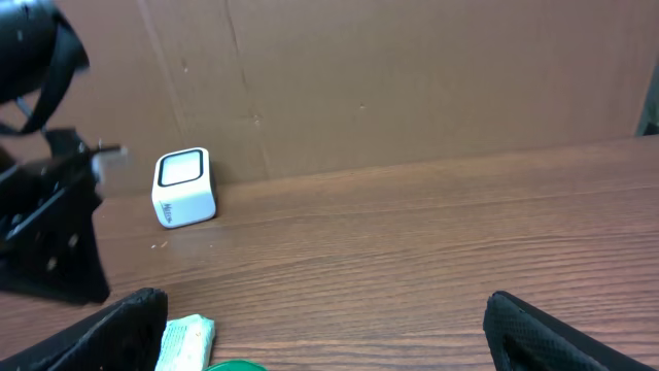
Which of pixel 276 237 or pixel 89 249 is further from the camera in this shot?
pixel 276 237

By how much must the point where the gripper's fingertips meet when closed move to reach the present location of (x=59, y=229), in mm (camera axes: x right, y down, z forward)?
(-181, -4, 129)

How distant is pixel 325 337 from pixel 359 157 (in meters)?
0.381

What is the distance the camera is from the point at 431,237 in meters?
0.415

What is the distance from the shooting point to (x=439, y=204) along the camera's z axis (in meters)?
0.479

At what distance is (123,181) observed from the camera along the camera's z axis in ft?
2.250

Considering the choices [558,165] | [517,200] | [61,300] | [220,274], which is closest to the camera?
[61,300]

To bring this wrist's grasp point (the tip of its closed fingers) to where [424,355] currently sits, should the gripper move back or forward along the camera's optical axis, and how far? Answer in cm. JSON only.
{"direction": "forward", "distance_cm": 18.0}

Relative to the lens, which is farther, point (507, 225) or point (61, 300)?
point (507, 225)

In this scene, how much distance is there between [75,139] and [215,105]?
341 mm

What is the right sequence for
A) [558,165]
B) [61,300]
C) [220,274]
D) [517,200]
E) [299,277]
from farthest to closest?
[558,165]
[517,200]
[220,274]
[299,277]
[61,300]

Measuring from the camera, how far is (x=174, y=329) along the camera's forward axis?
305 millimetres

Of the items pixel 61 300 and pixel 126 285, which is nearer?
pixel 61 300

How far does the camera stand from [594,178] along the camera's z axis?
0.482m

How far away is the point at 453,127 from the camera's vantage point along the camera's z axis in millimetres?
593

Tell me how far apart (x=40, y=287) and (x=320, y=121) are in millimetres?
459

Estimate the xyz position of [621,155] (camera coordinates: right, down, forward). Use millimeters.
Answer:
(477, -47, 535)

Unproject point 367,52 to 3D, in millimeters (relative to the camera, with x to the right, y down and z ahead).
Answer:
(66, -216, 546)

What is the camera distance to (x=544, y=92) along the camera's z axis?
558 millimetres

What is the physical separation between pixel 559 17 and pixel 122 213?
0.806 metres

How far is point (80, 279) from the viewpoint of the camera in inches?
9.92

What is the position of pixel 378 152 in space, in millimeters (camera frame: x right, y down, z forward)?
(96, -60, 622)

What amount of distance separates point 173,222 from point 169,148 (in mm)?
187

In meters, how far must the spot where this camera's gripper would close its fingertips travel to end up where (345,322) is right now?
0.243

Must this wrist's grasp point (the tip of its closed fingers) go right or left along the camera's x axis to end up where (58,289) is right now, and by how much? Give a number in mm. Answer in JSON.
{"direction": "left", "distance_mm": 189}

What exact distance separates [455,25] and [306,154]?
0.327 m

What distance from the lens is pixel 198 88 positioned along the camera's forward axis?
588 mm
